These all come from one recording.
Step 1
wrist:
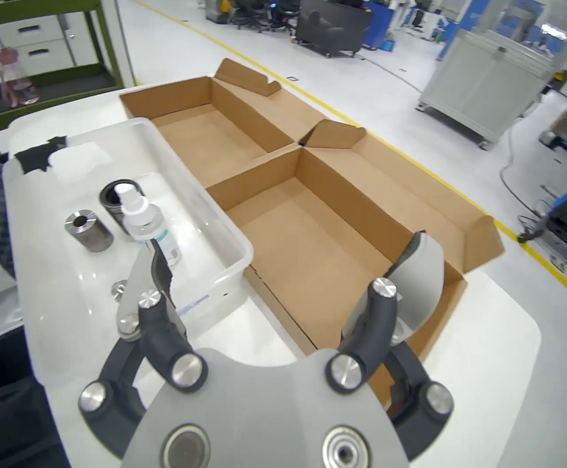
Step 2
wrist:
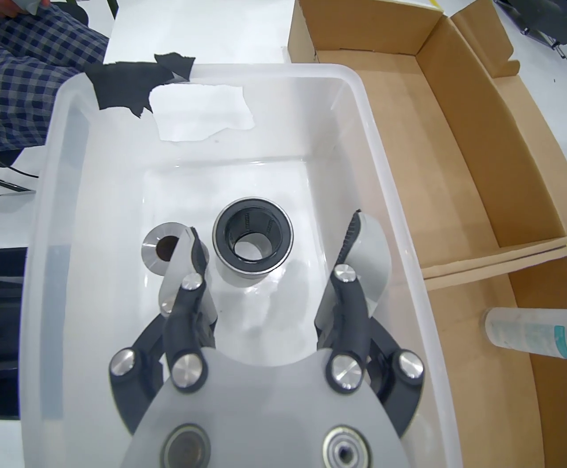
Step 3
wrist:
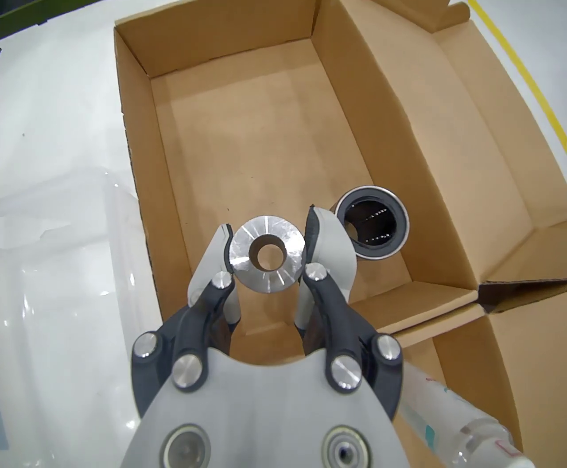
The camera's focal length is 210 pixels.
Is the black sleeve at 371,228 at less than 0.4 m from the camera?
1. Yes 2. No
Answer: 1.
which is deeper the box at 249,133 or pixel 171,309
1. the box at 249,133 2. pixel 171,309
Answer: 1.
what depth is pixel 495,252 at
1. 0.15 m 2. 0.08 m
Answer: 1.
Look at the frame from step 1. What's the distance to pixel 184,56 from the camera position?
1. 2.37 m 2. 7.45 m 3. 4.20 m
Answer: 1.
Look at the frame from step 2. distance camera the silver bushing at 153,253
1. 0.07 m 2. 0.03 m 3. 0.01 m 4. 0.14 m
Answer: 4.
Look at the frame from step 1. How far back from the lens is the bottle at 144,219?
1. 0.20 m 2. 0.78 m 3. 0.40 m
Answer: 1.
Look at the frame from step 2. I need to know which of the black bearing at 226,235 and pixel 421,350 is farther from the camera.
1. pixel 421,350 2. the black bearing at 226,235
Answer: 2.
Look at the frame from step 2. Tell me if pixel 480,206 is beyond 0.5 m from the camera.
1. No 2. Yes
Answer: 1.
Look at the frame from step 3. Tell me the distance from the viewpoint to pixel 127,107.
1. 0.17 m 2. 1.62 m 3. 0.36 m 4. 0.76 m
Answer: 1.
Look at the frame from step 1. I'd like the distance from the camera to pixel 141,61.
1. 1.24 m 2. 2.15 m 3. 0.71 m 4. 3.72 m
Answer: 2.
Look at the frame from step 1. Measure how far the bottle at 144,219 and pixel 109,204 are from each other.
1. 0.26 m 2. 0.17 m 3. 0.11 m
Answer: 3.
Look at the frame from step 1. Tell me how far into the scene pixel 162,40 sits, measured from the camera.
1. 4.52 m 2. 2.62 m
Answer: 2.
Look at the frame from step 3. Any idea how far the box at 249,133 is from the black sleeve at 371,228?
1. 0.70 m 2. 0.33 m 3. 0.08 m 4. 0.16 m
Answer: 4.
